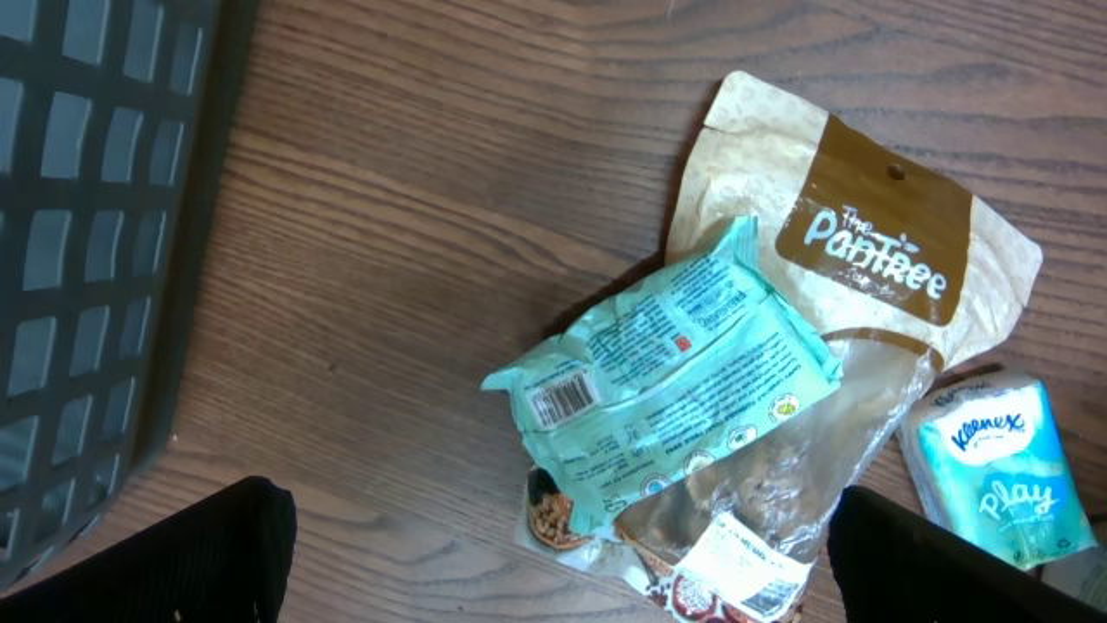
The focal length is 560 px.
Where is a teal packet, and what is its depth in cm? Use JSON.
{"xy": [689, 362], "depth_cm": 21.5}
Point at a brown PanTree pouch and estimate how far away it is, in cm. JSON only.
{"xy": [893, 258], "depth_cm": 20.6}
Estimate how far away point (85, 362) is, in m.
0.208
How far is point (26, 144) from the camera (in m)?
0.158
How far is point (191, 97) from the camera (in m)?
0.220
